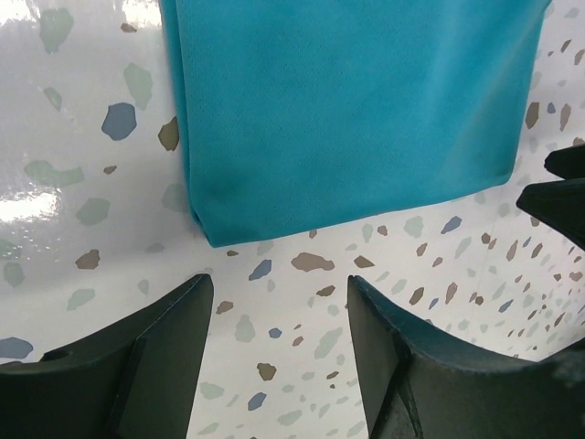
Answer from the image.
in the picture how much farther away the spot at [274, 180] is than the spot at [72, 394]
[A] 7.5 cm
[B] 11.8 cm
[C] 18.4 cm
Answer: B
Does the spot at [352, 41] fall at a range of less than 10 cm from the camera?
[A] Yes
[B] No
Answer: B
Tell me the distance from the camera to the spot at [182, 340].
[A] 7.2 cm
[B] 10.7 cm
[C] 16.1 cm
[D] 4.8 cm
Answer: B
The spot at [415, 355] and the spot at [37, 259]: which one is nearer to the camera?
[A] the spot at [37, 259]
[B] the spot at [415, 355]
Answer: B
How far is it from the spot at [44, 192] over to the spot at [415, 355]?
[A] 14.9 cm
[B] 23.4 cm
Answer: A
